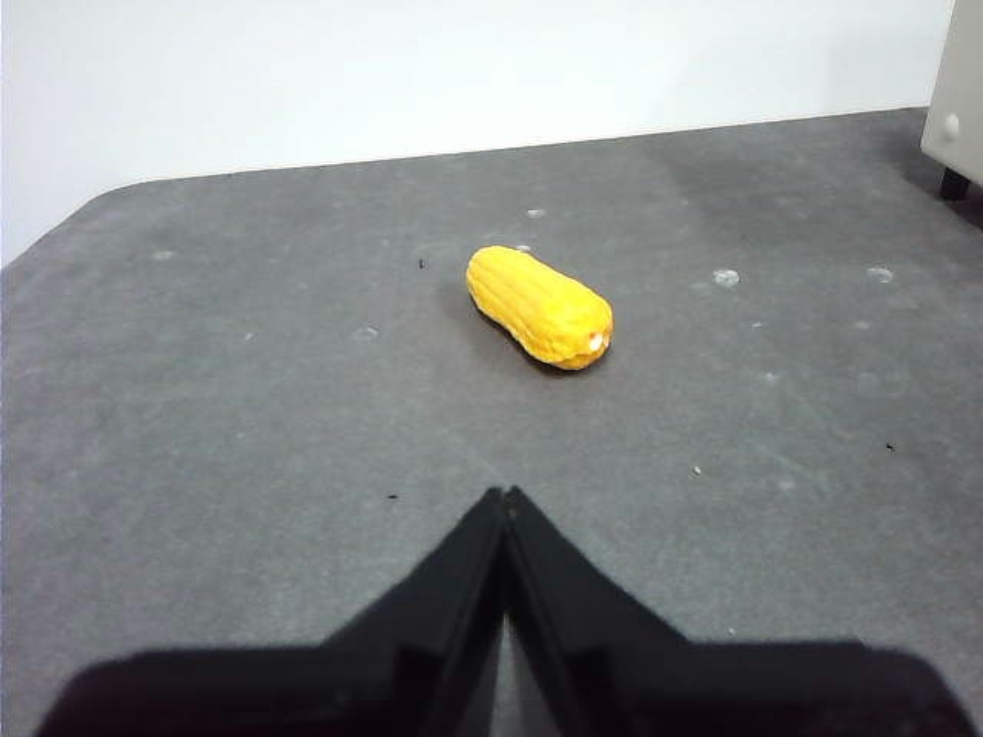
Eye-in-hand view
Let me know whether the yellow corn cob seen at (538, 304) exceeds 0.03 m in width. Yes
Give me the depth of the yellow corn cob seen at (538, 304). Report lengths in m. Roughly is fine. That's 0.36 m.
